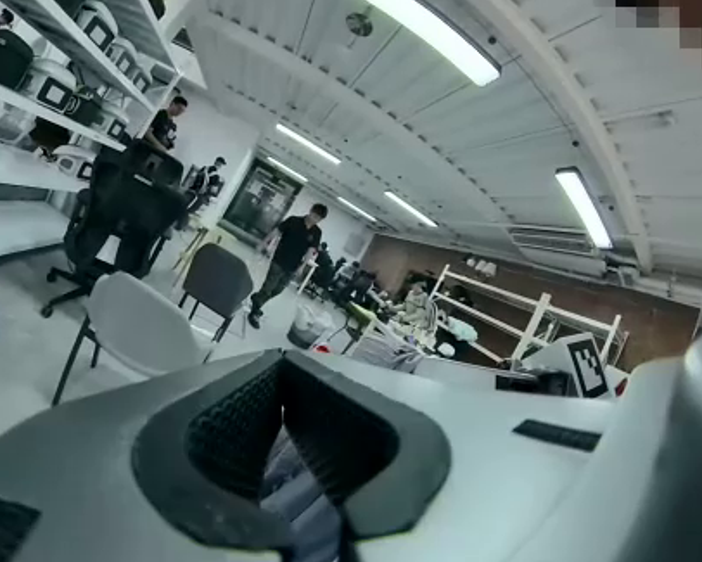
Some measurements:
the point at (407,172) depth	418.1 centimetres
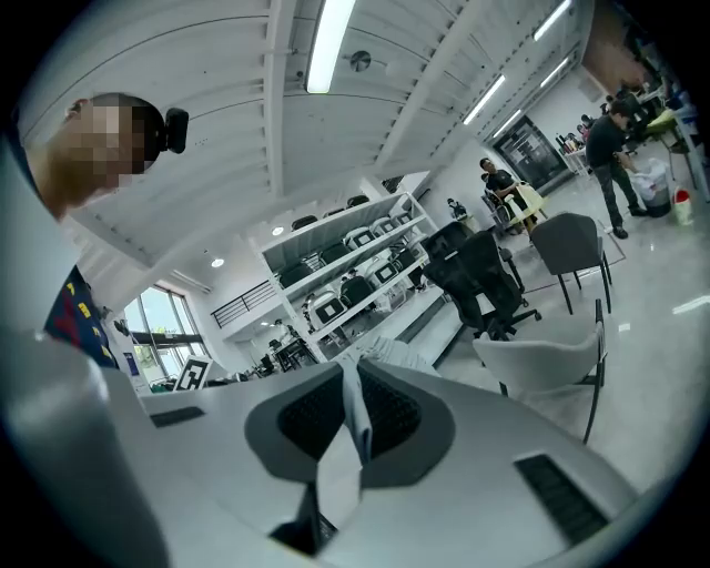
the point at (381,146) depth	248.9 centimetres
